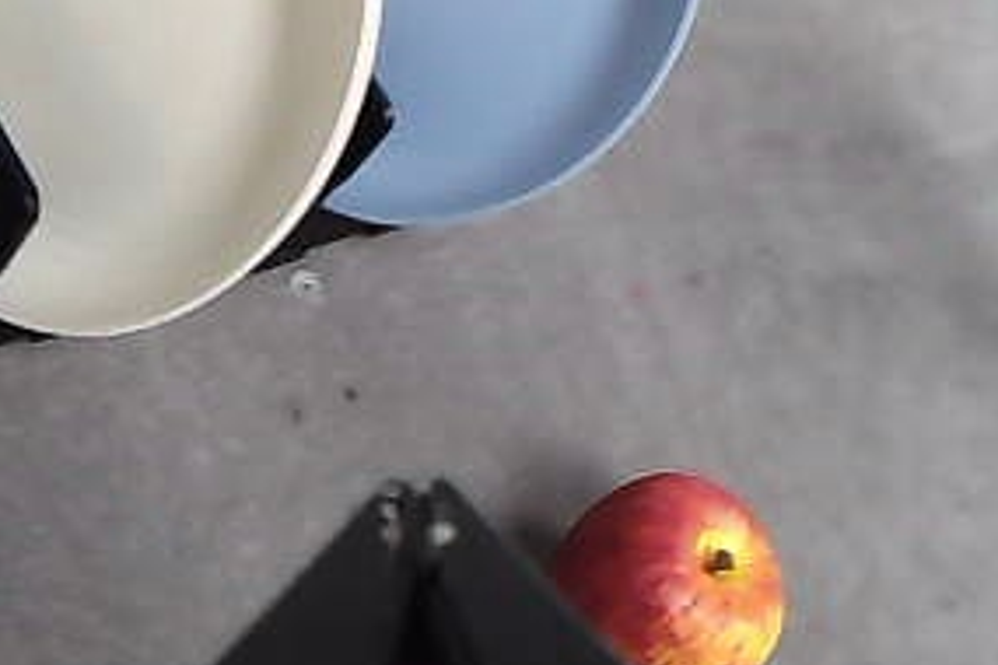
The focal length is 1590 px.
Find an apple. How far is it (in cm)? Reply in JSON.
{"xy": [674, 586], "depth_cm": 49.2}
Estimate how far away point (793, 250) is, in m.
0.718
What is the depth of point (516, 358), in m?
0.598
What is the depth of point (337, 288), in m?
0.575
